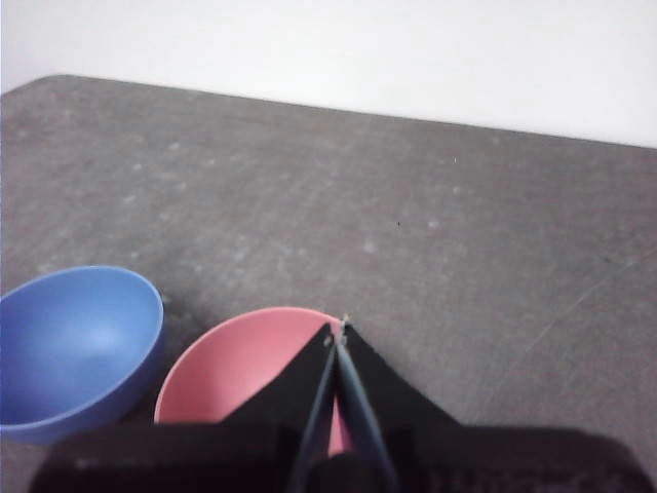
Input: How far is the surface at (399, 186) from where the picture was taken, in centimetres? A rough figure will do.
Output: I'd say 61 cm.
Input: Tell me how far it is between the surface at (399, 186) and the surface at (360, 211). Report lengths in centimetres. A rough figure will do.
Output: 8 cm
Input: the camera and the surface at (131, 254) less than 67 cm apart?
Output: yes
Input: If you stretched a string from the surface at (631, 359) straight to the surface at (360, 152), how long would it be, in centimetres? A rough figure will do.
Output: Just about 43 cm.
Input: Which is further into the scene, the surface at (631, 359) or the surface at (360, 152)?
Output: The surface at (360, 152) is the more distant one.
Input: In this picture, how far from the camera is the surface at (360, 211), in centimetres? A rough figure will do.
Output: It's roughly 57 cm from the lens.
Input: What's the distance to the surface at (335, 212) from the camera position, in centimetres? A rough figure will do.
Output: 57 cm from the camera.
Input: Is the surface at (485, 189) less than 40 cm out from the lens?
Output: no
